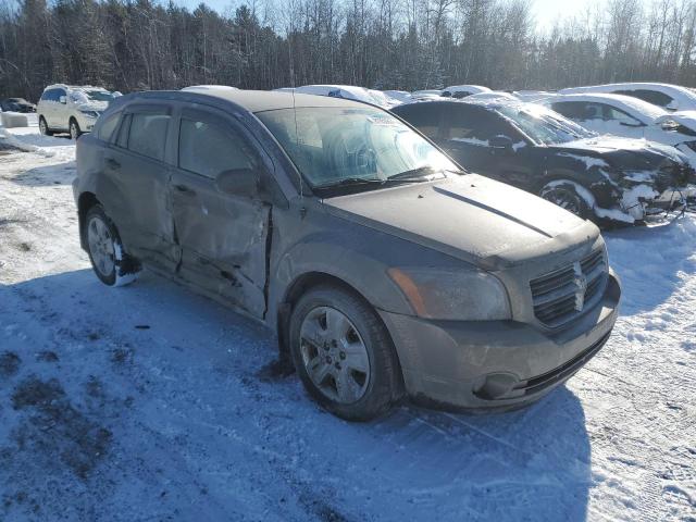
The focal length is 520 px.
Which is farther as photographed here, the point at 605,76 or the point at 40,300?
the point at 605,76

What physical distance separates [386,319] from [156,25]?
5902 centimetres

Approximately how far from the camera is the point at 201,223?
149 inches

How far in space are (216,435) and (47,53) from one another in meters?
64.1

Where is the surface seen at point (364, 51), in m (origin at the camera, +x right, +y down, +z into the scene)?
(1.86, -23.04, 57.62)

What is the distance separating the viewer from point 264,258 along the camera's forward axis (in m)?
3.37

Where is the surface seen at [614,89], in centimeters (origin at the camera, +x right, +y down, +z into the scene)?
(689, -442, 1352)

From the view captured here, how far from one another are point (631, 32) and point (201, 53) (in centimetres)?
5025

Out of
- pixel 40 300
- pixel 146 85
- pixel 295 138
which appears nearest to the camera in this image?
pixel 295 138

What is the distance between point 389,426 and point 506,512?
82 cm

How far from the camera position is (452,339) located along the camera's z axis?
254 centimetres

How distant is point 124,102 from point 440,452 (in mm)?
4054

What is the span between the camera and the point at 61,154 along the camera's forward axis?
1355 centimetres

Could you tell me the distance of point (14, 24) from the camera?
56.8 metres

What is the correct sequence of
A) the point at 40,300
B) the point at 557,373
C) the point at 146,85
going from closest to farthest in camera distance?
the point at 557,373 < the point at 40,300 < the point at 146,85

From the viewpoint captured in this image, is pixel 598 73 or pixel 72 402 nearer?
pixel 72 402

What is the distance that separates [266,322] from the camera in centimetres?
346

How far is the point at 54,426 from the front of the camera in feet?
9.82

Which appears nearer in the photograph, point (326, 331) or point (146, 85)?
point (326, 331)

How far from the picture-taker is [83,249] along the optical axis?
18.0 ft

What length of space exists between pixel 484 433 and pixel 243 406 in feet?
4.74

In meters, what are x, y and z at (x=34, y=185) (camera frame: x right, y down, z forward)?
(-5.68, -1.37, 9.48)

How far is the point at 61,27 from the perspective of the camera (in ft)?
185
